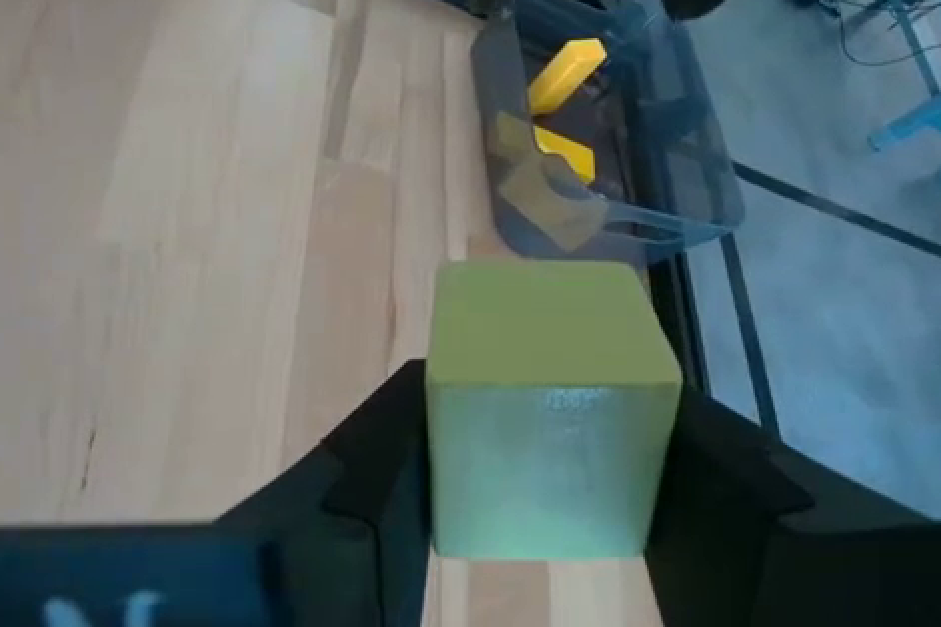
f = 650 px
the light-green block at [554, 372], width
approx. 31 mm
